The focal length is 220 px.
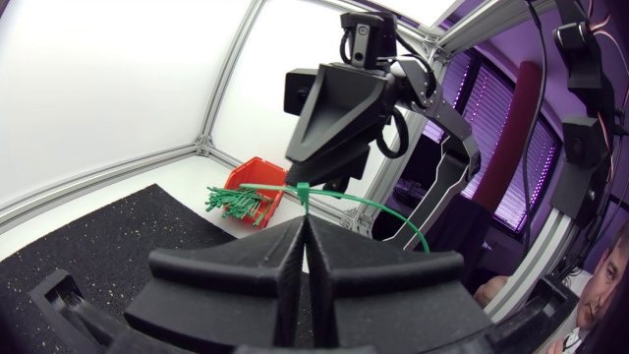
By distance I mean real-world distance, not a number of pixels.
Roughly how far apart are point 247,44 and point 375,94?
32.20 inches

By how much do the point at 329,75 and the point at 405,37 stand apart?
2.443 ft

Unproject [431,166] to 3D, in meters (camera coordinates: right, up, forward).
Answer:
(1.083, -0.054, 1.691)

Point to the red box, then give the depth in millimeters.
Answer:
(257, 178), 751 millimeters

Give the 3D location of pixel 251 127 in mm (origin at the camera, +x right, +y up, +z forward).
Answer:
(-213, 130, 853)

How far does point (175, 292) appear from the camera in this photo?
0.111 ft

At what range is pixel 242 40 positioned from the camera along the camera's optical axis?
0.763 m

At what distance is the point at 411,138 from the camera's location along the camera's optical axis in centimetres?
73.1

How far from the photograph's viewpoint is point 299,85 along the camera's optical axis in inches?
7.91

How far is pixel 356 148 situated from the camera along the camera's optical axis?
15.6cm

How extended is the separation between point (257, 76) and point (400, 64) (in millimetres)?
700

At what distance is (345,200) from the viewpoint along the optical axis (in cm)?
83.9

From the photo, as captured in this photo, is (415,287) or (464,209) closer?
(415,287)

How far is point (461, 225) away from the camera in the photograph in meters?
0.869

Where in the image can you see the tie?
(360, 199)

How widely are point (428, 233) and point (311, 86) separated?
3.282ft

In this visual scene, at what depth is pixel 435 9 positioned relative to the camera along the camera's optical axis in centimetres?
46.4

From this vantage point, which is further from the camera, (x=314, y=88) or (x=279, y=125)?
(x=279, y=125)

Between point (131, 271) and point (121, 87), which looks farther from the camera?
point (121, 87)
